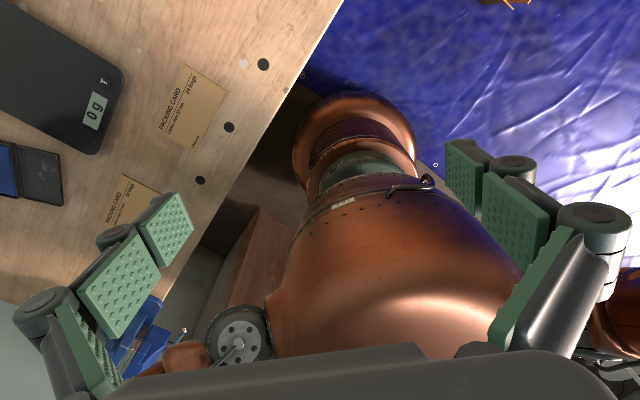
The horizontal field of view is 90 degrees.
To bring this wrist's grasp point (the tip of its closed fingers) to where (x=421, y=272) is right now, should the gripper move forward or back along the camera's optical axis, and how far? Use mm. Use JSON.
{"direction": "forward", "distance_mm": 206}

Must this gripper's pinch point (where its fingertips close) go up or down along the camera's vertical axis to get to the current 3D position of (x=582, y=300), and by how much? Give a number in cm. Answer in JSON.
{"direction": "down", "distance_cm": 3.0}

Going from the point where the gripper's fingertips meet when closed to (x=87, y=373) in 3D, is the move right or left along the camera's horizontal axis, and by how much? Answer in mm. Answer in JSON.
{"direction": "left", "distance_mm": 49}

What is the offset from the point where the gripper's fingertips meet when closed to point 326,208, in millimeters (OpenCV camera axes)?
(17, 22, 418)

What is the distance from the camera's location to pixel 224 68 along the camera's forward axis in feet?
1.672

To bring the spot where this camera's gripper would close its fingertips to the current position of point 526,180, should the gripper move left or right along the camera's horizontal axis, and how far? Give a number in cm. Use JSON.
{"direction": "right", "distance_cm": 7.8}

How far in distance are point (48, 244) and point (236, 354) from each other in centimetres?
51.3

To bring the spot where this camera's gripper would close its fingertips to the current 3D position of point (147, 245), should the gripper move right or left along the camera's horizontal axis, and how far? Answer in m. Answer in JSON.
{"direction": "left", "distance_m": 0.074}

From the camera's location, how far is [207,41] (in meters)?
0.492

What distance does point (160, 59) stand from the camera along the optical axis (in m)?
0.504

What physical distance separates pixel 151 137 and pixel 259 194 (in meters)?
1.043

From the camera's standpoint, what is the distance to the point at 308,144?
1272 millimetres

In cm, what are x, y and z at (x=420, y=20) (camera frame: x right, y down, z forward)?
(38.8, -69.3, 124.5)

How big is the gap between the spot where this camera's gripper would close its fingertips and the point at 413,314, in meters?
0.273

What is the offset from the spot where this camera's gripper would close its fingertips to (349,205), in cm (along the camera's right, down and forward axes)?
(5.6, 1.6, 38.4)

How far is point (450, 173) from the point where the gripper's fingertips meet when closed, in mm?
70

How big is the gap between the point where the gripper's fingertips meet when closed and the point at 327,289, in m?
0.259

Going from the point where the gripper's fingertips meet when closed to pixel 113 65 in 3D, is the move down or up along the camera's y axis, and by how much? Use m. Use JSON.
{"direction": "up", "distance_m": 0.199}

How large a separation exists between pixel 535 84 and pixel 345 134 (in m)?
0.917

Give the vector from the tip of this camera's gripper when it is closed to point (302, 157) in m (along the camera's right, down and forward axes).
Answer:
(-0.066, -0.165, 1.130)
